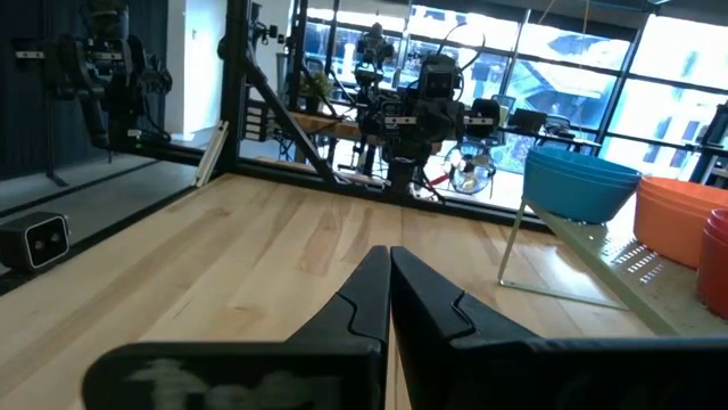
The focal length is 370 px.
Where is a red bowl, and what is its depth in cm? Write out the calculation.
Location: (713, 255)
Edge pixels: (712, 235), (712, 311)
Apparent size = 311 - 235 = 76 px
Physical size: about 5.0 cm
Depth = focal length * physical size / apparent size = 370 * 5.0 / 76 = 24.3 cm
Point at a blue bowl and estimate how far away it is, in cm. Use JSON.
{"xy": [577, 198], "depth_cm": 37.7}
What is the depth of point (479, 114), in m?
0.60
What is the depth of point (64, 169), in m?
2.80
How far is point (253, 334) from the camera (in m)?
0.34
